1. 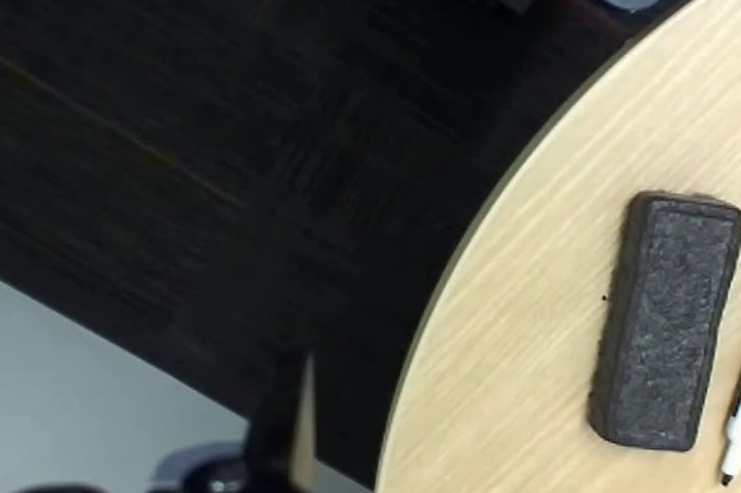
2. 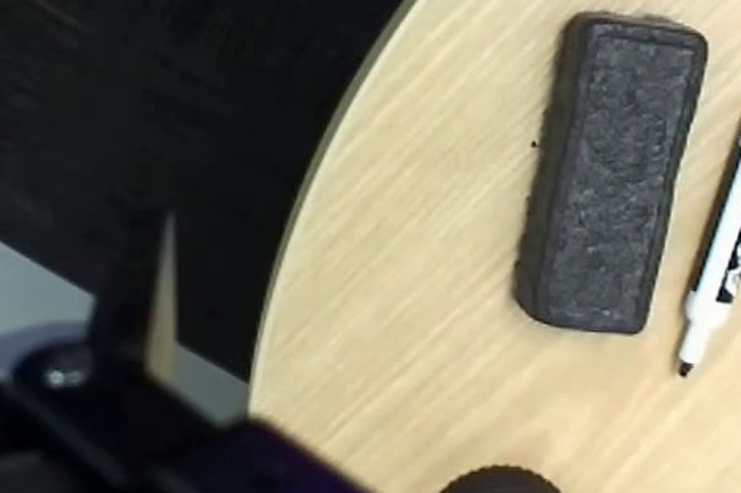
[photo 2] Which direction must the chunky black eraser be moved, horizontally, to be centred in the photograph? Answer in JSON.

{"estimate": "left"}

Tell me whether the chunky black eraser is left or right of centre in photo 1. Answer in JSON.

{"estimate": "right"}

